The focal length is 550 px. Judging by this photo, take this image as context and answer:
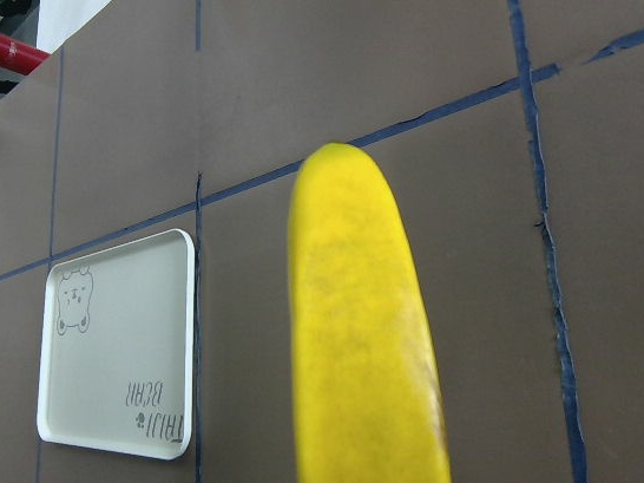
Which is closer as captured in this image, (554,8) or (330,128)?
(554,8)

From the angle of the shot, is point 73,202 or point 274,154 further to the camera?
point 73,202

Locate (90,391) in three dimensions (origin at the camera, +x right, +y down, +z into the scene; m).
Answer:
(-0.325, 0.210, 0.764)

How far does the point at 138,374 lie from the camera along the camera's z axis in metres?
0.69

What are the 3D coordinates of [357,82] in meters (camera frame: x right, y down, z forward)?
(0.034, -0.152, 0.524)

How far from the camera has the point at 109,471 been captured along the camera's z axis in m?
0.71

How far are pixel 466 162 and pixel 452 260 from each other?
7.9 centimetres

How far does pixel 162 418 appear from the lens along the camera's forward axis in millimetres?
647

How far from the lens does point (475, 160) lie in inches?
16.91

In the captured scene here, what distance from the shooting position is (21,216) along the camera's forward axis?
40.43 inches

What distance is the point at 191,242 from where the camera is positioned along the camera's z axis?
65.2cm

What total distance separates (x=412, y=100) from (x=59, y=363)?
0.68m

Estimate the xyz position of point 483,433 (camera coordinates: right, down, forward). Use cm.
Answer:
(11.7, 14.0, 39.3)

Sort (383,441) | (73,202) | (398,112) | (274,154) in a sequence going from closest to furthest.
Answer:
(383,441) → (398,112) → (274,154) → (73,202)

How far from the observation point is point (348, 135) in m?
0.52

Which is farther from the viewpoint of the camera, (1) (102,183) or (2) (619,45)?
(1) (102,183)

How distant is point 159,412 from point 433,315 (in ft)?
1.27

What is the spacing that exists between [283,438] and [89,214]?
51.7 centimetres

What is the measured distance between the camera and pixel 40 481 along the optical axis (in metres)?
0.83

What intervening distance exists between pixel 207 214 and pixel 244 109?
13.0 centimetres

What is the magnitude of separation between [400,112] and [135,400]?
19.10 inches

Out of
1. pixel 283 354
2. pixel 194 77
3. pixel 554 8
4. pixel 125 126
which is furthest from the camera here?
pixel 125 126

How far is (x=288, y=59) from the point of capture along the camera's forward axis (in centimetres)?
59.4
